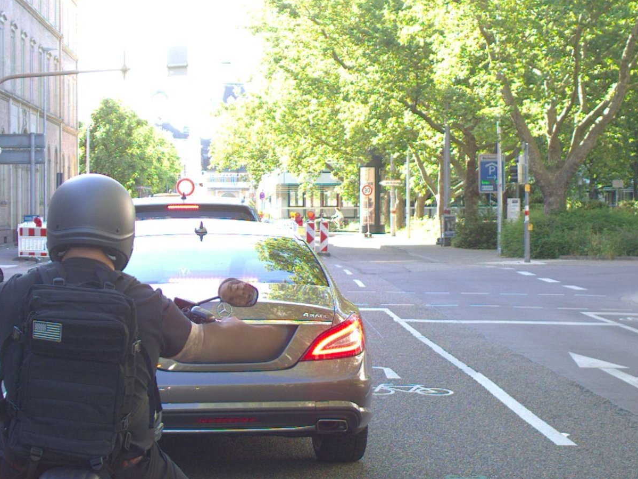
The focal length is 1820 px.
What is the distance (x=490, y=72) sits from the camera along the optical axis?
56.3 meters

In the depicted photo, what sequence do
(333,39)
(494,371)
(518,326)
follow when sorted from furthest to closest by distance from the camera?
(333,39) > (518,326) > (494,371)

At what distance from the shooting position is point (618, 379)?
54.9 feet

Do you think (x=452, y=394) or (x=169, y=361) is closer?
(x=169, y=361)

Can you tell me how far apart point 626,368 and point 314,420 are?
890 centimetres

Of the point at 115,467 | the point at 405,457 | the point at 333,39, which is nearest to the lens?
the point at 115,467

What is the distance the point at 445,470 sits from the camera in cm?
1065

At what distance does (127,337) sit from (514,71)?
5163cm

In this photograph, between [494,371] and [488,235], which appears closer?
[494,371]

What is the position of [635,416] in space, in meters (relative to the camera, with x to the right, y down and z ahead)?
(2.36, 1.31, 13.71)

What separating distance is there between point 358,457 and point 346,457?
0.08 meters

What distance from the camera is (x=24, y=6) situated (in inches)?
2766

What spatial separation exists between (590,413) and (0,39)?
52033 millimetres

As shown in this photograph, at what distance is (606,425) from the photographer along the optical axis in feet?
43.0

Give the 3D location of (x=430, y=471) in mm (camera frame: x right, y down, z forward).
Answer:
(649, 1334, 10621)

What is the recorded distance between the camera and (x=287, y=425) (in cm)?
968

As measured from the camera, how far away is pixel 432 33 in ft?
200

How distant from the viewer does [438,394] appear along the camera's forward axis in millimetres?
15074

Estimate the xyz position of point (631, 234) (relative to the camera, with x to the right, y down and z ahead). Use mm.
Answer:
(9117, -157, 53686)

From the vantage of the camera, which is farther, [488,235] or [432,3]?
[488,235]

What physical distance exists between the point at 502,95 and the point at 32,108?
76.4 ft

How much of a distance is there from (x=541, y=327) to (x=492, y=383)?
27.2ft

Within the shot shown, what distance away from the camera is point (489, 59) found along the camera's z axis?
187 feet
